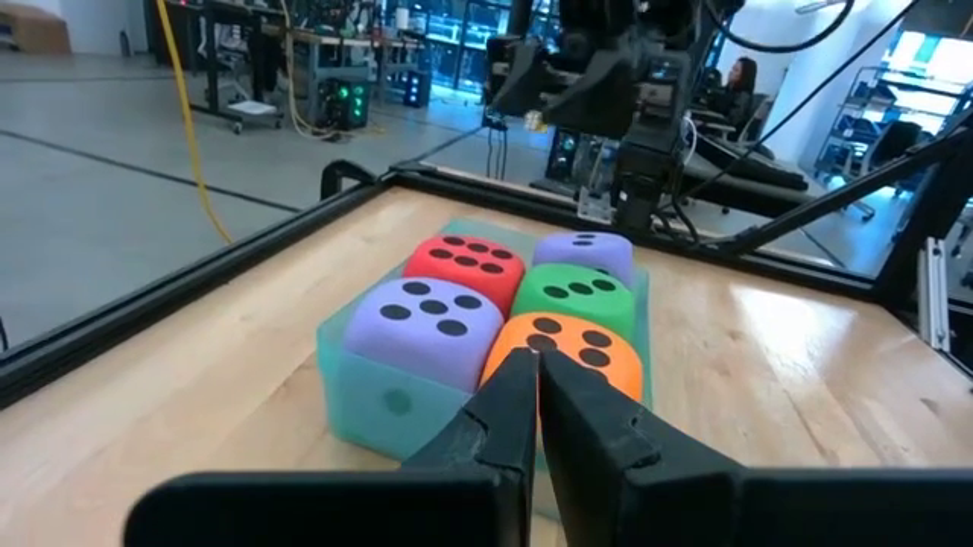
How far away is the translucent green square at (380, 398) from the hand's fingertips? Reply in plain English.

0.176 metres from the fingertips.

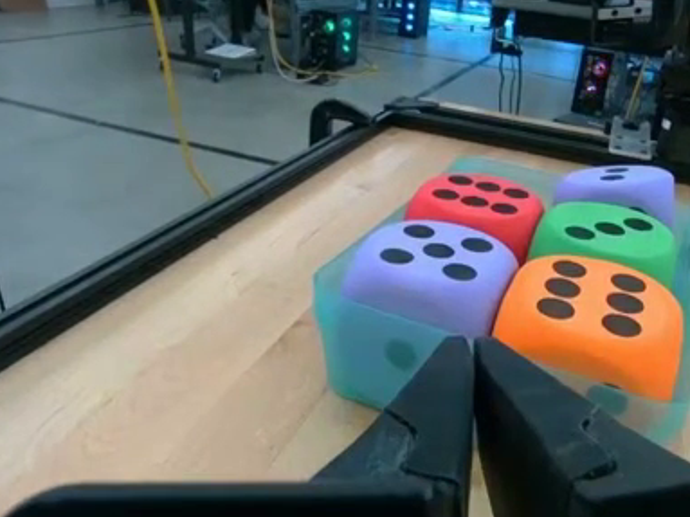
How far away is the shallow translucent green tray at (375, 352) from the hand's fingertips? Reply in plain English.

0.186 metres from the fingertips.

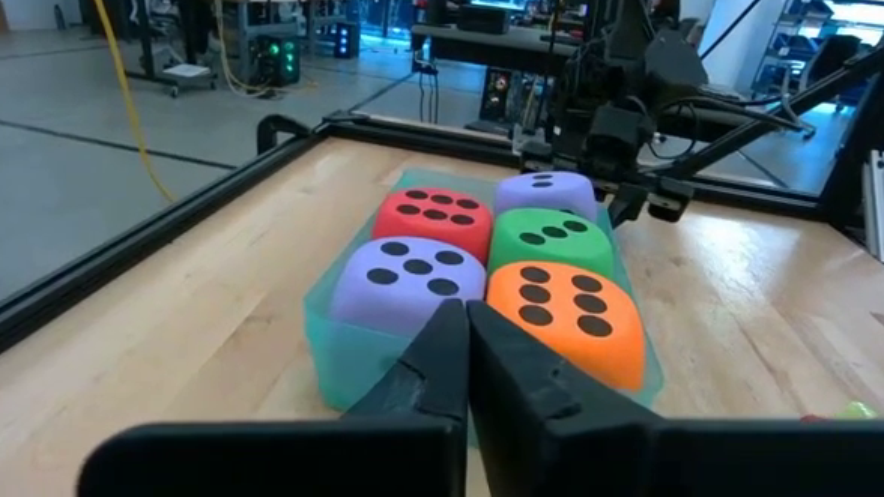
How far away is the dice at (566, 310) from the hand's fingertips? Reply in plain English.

0.160 metres from the fingertips.

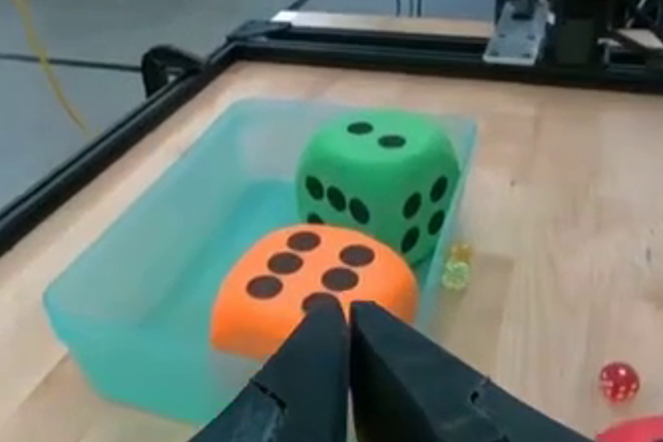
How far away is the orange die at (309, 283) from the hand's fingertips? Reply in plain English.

0.188 metres from the fingertips.

